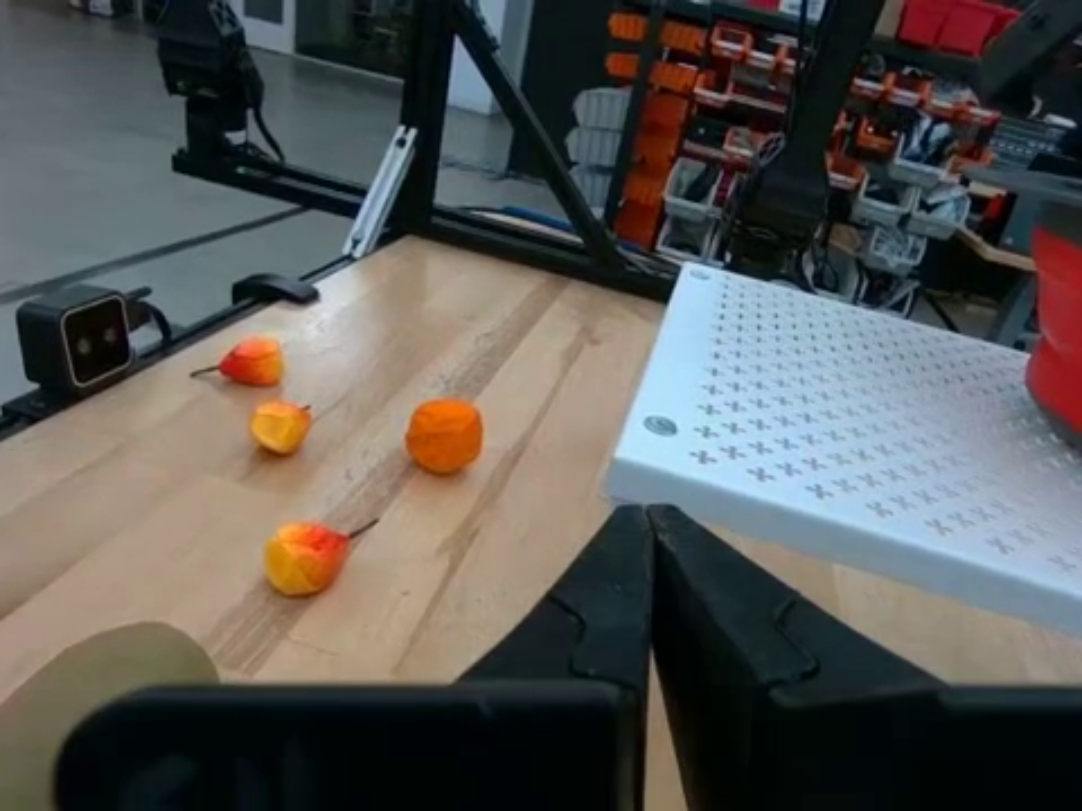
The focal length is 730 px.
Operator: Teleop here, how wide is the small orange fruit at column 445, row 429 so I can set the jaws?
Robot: 1.6 inches
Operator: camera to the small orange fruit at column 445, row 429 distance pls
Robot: 15.4 inches
